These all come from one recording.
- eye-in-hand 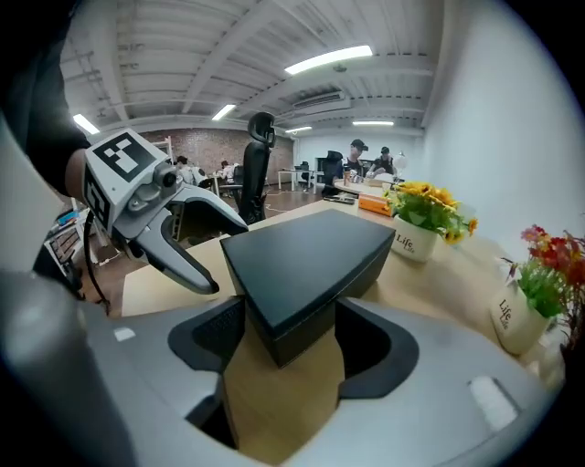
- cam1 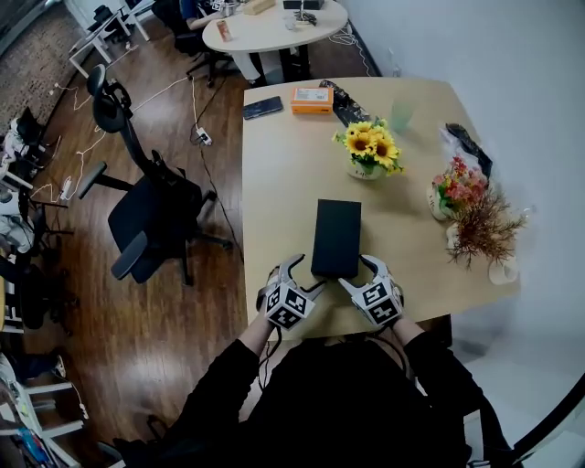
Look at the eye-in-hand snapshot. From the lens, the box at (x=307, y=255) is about 5 in away.
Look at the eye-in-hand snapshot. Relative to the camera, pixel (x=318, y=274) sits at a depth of 4 in.
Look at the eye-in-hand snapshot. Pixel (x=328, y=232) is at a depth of 5 in.
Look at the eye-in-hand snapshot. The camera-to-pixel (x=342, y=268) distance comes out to 4 in.
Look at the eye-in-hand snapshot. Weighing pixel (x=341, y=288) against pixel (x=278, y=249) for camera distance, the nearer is pixel (x=341, y=288).
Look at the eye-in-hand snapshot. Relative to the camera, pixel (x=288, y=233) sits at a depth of 6 in.
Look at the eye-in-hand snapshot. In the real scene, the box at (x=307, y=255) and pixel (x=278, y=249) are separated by 1 in, point to point.
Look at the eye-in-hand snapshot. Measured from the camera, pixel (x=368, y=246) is 4 in away.
